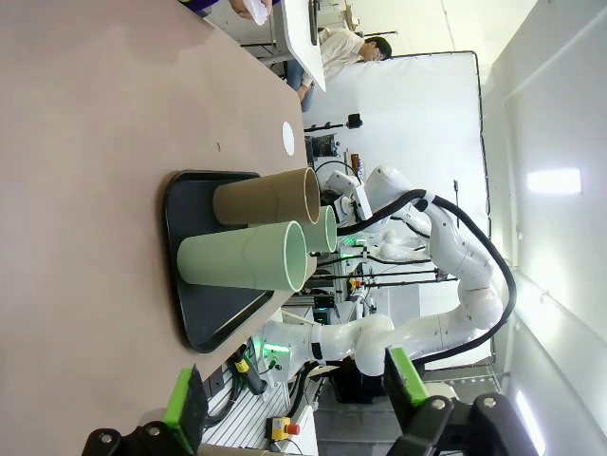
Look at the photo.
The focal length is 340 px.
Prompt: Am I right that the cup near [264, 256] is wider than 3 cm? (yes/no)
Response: Yes.

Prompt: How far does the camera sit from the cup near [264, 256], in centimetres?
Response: 38.4

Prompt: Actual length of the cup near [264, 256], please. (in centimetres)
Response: 17.2

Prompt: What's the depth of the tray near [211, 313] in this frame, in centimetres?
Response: 52.3

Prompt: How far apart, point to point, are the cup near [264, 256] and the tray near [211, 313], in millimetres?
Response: 196

